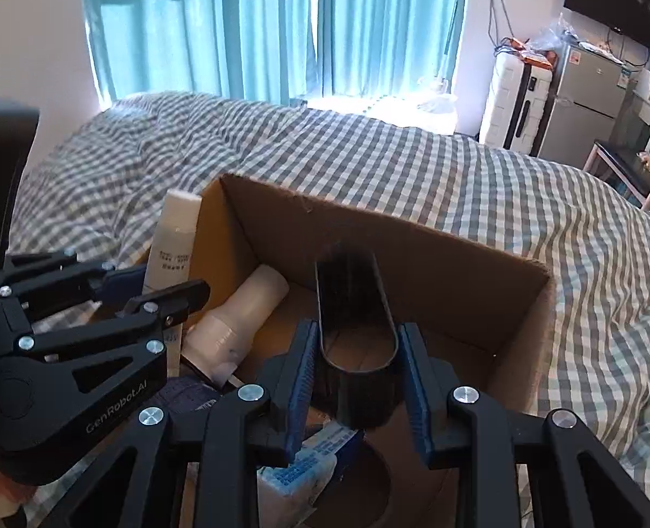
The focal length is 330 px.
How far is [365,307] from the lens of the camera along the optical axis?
0.12 meters

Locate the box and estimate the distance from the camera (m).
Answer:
[467,255], 0.157 m

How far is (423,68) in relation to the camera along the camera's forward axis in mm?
1802

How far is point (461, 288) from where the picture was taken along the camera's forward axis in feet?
0.58

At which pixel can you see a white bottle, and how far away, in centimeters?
(237, 314), 23.3 centimeters

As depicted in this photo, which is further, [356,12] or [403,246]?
[356,12]

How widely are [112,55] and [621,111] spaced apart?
2.38 m

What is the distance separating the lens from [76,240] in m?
0.28

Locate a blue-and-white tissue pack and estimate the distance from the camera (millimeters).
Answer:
(299, 471), 128 millimeters

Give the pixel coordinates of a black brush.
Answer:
(353, 314)

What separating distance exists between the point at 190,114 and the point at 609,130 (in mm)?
1888

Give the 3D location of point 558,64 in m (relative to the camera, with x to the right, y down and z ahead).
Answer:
(1.137, -0.983, 1.132)

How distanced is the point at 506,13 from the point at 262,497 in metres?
2.15

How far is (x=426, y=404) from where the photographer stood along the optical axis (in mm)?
74

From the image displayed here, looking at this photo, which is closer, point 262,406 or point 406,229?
point 262,406

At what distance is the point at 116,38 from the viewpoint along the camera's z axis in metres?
0.69

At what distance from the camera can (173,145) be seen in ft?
1.52

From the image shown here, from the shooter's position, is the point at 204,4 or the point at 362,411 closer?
the point at 362,411

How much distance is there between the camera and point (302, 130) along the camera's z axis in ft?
1.45

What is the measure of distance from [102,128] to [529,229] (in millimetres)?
648

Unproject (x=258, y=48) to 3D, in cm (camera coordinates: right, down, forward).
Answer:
(-34.1, -100.5, 132.3)
